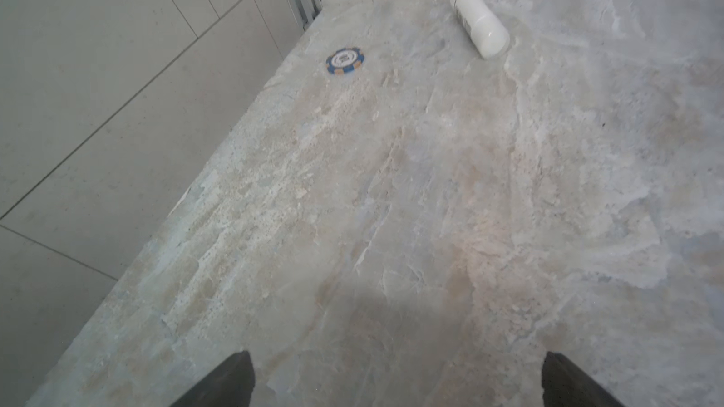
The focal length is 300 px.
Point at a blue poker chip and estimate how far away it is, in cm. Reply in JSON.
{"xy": [345, 61], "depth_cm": 31.0}
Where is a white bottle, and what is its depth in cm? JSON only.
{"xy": [479, 20], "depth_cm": 25.9}
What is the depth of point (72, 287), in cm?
22.8
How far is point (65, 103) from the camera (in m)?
0.22
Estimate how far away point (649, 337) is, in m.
0.13
